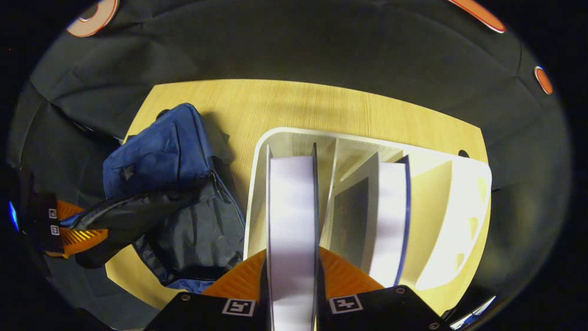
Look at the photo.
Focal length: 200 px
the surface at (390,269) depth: 11.2 cm
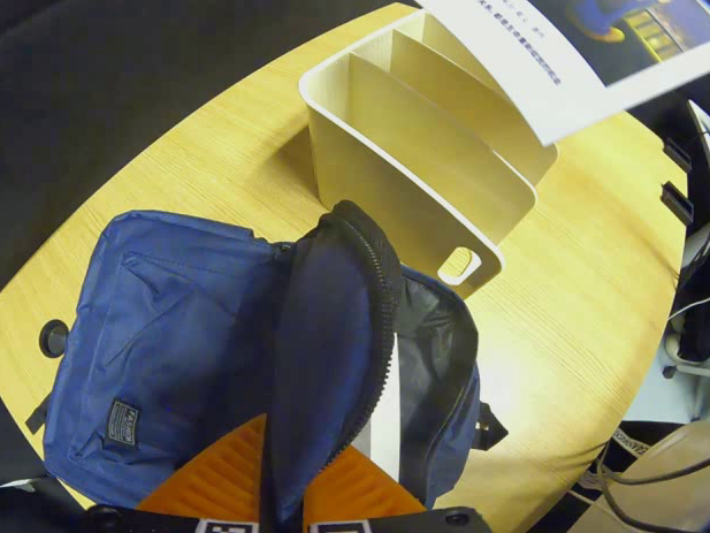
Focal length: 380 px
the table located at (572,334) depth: 39.6 cm
